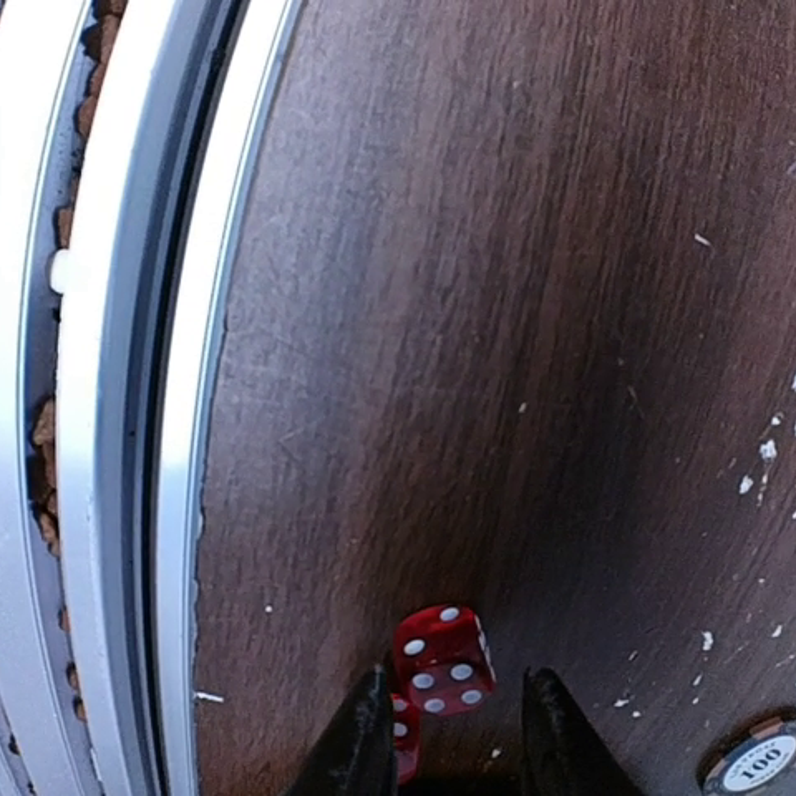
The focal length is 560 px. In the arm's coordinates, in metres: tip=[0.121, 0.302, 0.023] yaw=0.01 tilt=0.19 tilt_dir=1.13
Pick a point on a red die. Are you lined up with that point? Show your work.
Red die: at (445, 670)
Where the gripper would land: (456, 669)
Offset right in the picture ≈ -0.002 m
Offset up in the picture ≈ 0.000 m
Picture right, in the arm's axes = (cos(yaw), sin(yaw)) = (cos(0.01), sin(0.01)) = (1.000, 0.010)
Picture up, in the arm's axes = (-sin(yaw), cos(yaw)) = (-0.010, 1.000)
Move = offset right × picture right + offset up × picture up = -0.002 × (1.000, 0.010) + 0.000 × (-0.010, 1.000) = (-0.002, 0.000) m
Goal = tip + move = (0.121, 0.302) + (-0.002, 0.000) = (0.119, 0.302) m
Length of the move = √((-0.002)² + 0.000²) = 0.002 m
Lined up (within 0.02 m)? 0.002 < 0.02, so yes
